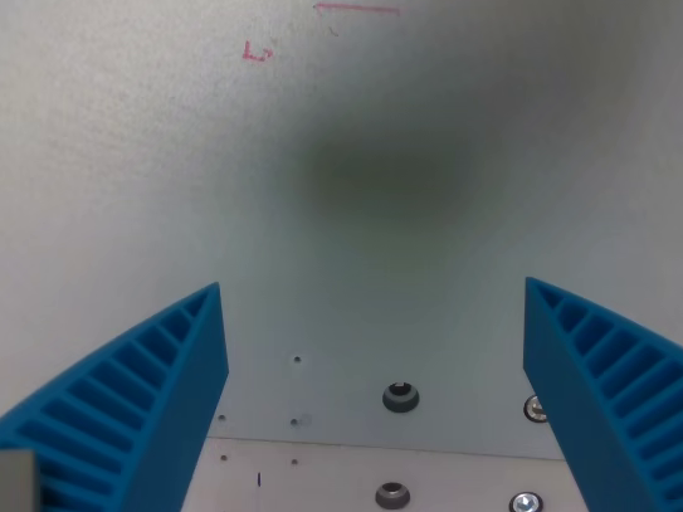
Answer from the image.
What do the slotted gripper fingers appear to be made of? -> They appear to be made of plastic.
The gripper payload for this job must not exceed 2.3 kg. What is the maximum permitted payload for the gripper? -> The maximum permitted payload is 2.3 kg.
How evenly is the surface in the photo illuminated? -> Unevenly, with a dark shadow near the upper centre
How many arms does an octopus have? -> Eight arms
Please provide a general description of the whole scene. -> Two blue, ribbed gripper fingers extend from the lower left and lower right over a pale, mostly empty surface. Red markings appear near the top, while small holes and round ring-like fittings are visible near the bottom. A seam separates the main surface from a lighter strip along the lower edge.
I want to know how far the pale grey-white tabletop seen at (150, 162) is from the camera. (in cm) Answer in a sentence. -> From the lens, the pale grey-white tabletop seen at (150, 162) is about 33.3 centimeters away.
